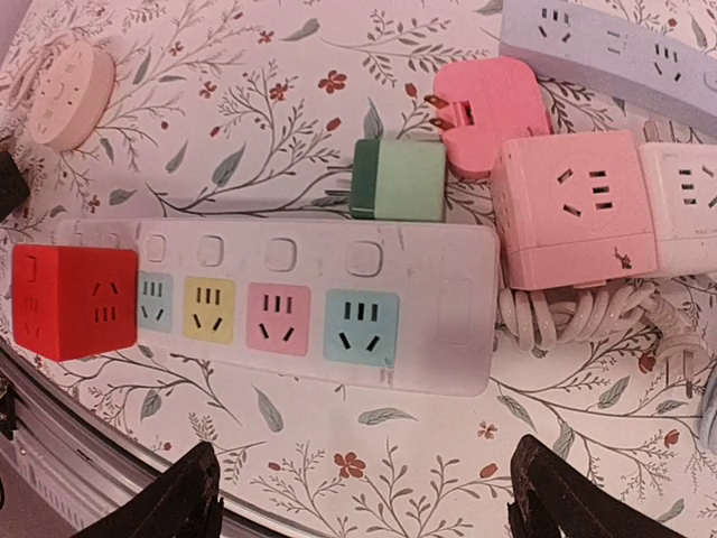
(1) how do i move the hand so it points straight at the red cube adapter at pixel (73, 291), left/right and up/down
(Unit: inches) A rough figure will do. Format: JSON Positive means right and up.
Solution: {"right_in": -6, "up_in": 0}
(2) How much more must the gripper move forward for its fingers to be level with the red cube adapter at pixel (73, 291)? (Unit: inches) A rough figure will do. Format: JSON
Solution: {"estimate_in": 3}
(3) Looking at this frame, how far are the fingertips from the white power strip at pixel (384, 305)? (Unit: inches) A rough figure will do. Format: JSON
Solution: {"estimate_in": 3}
